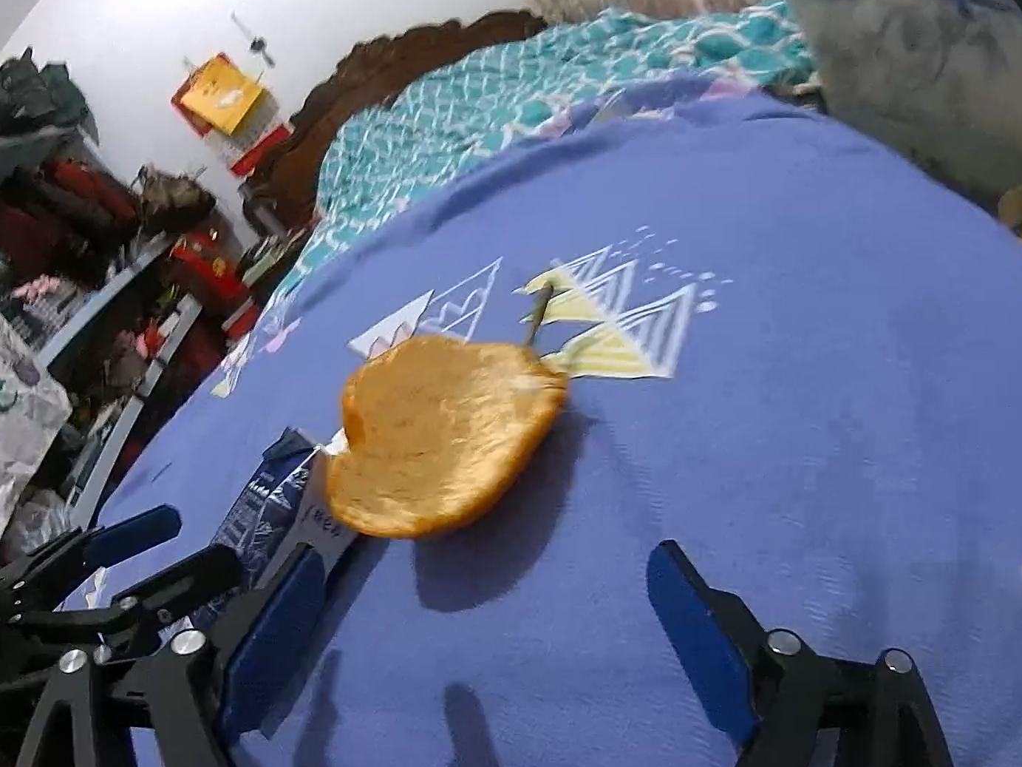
The width across the peel works out to 76 mm.
Along the camera's viewing axis, the peel is 165 mm out.
Seen from the camera, the carton lies at a depth of 173 mm.
